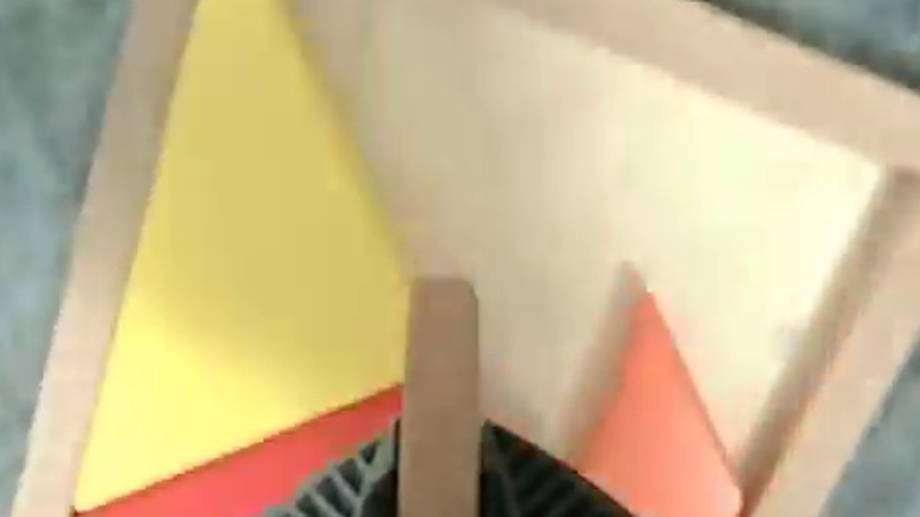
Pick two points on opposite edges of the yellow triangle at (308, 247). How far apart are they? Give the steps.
Actual span: about 3.8 cm
Endpoints: (147, 207), (399, 270)
Apparent span = sqrt((399 - 147)^2 + (270 - 207)^2) = 260 px
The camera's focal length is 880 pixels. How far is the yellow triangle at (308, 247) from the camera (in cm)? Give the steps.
Depth = focal length * actual span / apparent span = 880 * 3.8 / 260 = 12.9 cm
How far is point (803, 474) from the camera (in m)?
0.134
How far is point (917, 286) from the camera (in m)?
0.123
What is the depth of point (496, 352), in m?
0.135
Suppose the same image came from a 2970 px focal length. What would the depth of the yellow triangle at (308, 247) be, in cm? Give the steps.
Depth = focal length * actual span / apparent span = 2970 * 3.8 / 260 = 43.4 cm
